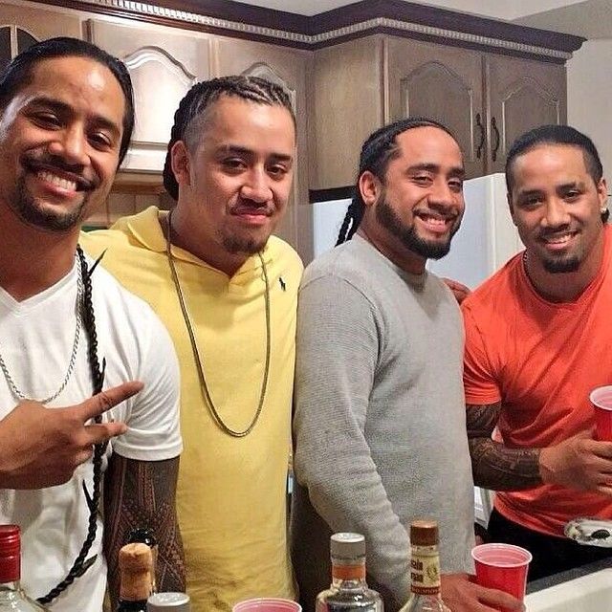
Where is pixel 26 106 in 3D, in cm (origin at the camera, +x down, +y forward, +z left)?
(-26, 108, 36)

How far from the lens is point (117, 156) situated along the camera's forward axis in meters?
1.16

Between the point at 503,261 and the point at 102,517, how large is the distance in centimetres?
188

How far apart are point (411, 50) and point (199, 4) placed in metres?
0.83

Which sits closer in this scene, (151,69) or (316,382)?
(316,382)

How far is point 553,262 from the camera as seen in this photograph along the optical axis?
5.55 feet

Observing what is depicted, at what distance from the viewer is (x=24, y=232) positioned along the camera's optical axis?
43.2 inches

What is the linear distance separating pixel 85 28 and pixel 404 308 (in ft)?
5.96

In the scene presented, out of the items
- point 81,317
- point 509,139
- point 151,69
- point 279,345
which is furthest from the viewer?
point 509,139

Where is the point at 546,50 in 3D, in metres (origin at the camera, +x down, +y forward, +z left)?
(-1.12, 3.67, -1.05)

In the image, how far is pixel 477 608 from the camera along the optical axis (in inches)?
39.2

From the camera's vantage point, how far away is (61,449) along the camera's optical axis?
0.95m

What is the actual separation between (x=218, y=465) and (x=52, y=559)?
0.28 metres

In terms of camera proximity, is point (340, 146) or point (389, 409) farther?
point (340, 146)

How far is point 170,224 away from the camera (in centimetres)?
137

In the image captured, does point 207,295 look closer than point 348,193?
Yes

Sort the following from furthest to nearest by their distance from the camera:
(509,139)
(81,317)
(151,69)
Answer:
(509,139)
(151,69)
(81,317)

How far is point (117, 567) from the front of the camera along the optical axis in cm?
117

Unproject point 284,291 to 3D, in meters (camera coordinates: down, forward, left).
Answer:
(-0.03, 1.42, 0.04)

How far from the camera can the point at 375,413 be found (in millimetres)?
1349

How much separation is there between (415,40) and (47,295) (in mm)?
2466

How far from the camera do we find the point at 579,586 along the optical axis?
4.12 ft

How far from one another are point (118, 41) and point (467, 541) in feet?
6.80
